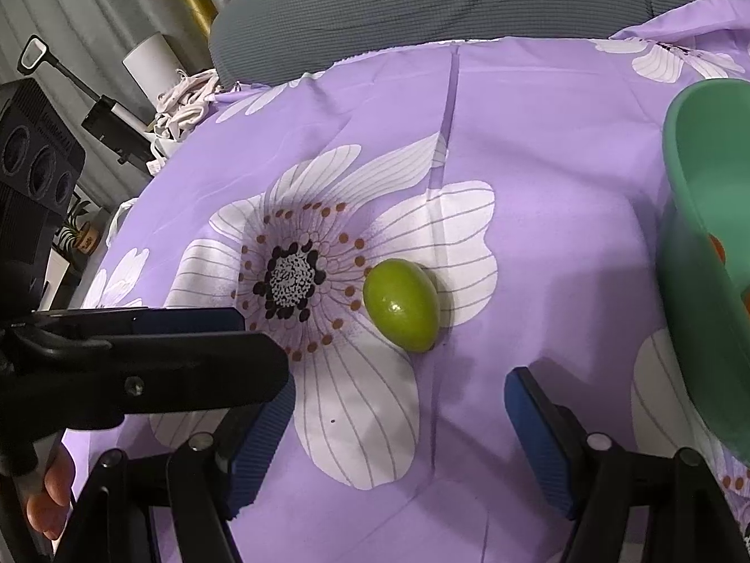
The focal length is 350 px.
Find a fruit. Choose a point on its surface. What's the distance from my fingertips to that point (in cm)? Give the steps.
Where the fingertips would meet: pixel (406, 378), depth ≈ 12.9 cm
Fruit: pixel (400, 294), depth ≈ 15.0 cm
Ahead = object depth − fingertip depth = 15.0 − 12.9 = 2.1 cm
Right of the fingertips ≈ -0.2 cm
Down from the fingertips ≈ -3.2 cm
Straight-line distance = √(ahead² + right² + down²) = √(2.1² + (-0.2)² + (-3.2)²) = 3.8 cm
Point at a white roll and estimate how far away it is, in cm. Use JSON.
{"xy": [154, 67], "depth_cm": 70.9}
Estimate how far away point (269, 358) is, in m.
0.076
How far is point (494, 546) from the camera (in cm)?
9.8
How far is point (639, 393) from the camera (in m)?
0.093
